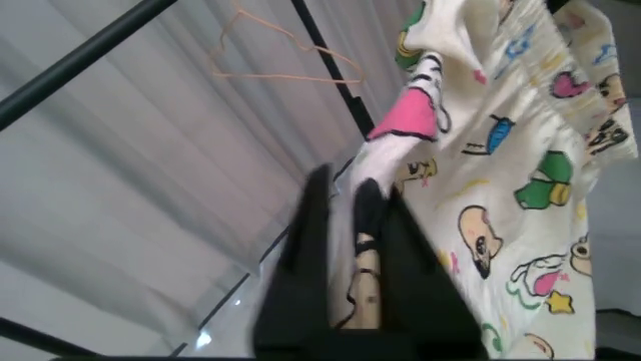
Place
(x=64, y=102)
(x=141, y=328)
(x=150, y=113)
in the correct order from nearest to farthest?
(x=64, y=102)
(x=150, y=113)
(x=141, y=328)

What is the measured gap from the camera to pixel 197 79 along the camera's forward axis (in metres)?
1.00

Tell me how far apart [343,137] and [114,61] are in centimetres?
89.5

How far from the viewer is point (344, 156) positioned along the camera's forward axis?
5.030 ft

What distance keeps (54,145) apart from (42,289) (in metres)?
0.41

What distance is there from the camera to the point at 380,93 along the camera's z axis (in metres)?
1.47

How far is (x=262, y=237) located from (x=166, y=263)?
0.40m

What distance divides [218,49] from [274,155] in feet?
1.42

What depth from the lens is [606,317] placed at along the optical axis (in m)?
0.87

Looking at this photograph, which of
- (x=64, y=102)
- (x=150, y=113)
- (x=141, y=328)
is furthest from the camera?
(x=141, y=328)

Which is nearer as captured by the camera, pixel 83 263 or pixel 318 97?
pixel 83 263

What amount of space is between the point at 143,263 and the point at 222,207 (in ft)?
1.05

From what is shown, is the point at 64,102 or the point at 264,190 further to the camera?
the point at 264,190

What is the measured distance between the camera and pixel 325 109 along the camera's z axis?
1.33 meters

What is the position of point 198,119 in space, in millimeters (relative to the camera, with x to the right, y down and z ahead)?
(-385, -208, 1054)

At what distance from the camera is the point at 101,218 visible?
3.120 ft

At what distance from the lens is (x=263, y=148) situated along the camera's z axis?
4.065ft

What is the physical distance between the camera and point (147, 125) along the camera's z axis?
961 mm

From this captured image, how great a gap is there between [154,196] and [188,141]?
20.2 centimetres

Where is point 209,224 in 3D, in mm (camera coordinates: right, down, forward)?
(-401, 148, 1212)

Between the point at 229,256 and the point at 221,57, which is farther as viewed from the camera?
the point at 229,256

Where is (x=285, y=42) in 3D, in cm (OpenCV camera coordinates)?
(-11.1, -48.8, 112.5)

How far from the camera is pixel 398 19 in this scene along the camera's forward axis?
1372 mm
